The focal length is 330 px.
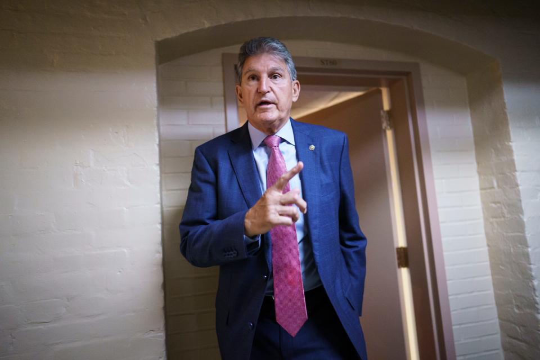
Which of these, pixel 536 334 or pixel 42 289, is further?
pixel 536 334

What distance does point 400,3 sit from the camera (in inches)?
80.0

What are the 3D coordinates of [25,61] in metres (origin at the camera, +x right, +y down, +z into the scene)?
(-1.12, -0.54, 1.54)

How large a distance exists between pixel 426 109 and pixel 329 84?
67 centimetres

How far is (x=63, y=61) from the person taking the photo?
1.57 metres

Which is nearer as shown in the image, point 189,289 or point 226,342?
point 226,342

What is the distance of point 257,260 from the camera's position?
1320mm

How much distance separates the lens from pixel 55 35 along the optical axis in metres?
1.58

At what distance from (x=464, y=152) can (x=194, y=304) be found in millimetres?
2003

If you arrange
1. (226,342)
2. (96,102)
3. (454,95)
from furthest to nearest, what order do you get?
(454,95) → (96,102) → (226,342)

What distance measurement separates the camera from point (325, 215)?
1.40 meters

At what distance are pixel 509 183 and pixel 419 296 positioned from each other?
0.91m

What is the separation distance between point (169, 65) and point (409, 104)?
1.58 meters

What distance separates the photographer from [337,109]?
2.86m

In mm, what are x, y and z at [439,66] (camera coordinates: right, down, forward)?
(1185, -792, 2340)

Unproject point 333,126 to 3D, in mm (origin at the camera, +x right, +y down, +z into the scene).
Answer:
(547, -464, 2893)

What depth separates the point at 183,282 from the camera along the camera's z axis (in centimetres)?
181

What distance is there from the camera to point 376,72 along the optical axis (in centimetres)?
225

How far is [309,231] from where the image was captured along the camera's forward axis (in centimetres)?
135

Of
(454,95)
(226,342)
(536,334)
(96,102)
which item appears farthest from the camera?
(454,95)

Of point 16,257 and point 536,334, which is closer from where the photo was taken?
point 16,257

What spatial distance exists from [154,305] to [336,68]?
172 centimetres

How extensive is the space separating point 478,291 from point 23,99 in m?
2.79
